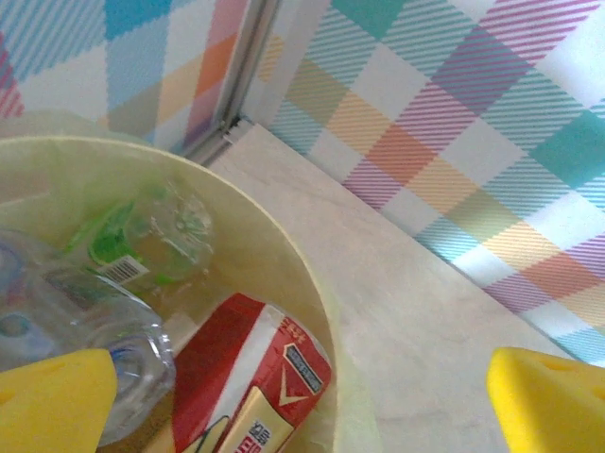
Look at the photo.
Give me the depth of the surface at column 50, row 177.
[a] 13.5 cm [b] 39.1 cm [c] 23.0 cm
c
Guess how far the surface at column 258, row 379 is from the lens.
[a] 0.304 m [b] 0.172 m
b
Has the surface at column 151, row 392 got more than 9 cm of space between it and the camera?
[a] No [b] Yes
b
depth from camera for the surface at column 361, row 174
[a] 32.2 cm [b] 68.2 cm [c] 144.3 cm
b
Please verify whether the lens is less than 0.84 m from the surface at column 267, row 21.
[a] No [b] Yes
b
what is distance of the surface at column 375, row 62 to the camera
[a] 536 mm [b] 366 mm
a
